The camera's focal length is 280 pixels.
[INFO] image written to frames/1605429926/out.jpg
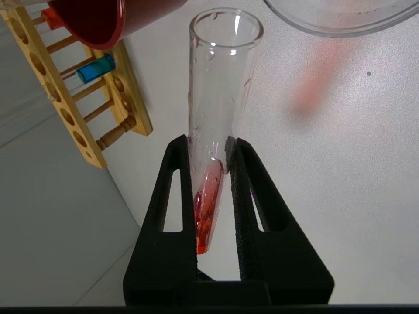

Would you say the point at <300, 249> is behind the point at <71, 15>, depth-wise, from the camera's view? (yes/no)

No

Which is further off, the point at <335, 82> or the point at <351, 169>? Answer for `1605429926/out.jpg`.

point at <351, 169>

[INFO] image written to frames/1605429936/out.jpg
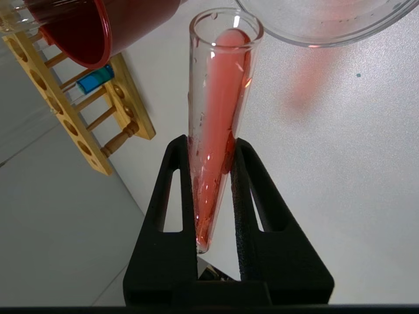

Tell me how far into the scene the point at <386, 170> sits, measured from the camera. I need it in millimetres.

206

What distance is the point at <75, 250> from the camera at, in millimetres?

591

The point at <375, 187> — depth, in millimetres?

221

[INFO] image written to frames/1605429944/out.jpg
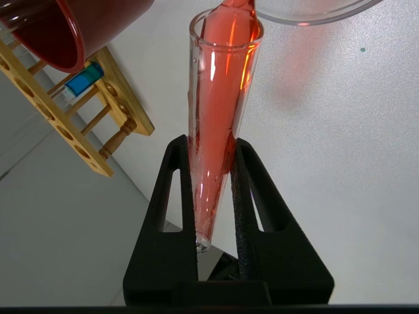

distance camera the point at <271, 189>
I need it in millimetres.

101

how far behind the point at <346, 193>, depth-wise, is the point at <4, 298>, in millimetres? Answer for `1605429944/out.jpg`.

222

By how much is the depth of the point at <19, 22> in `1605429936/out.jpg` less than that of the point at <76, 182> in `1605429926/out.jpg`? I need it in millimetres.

398

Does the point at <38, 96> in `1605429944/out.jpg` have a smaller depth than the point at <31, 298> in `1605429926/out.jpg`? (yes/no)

Yes

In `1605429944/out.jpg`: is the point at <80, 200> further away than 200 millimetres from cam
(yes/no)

Yes

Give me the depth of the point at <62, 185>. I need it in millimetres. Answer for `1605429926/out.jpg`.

538

